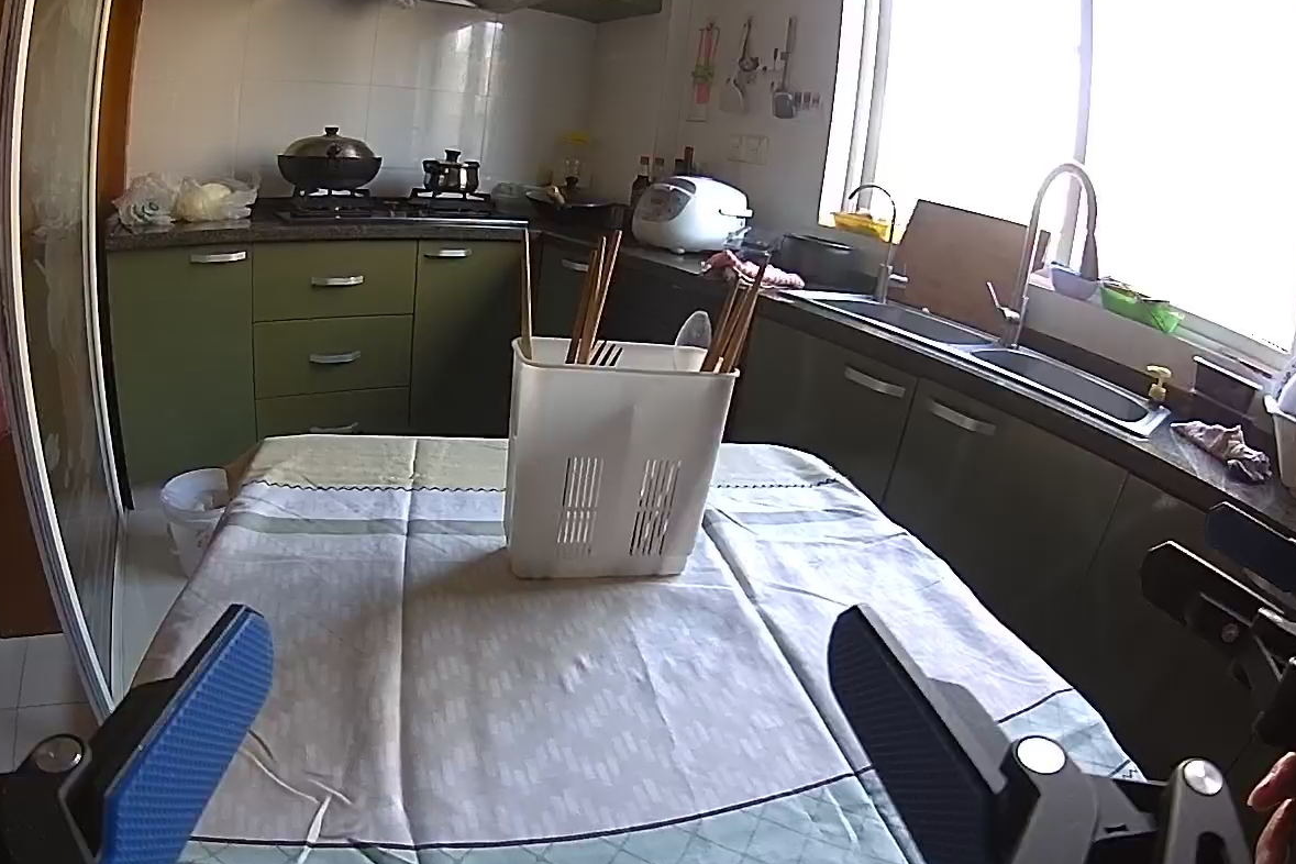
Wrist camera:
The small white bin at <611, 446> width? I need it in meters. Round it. 0.14
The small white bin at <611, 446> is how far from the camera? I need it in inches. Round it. 17
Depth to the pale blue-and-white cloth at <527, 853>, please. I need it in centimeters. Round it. 26
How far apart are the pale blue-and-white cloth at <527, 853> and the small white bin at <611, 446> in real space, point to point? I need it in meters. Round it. 0.25
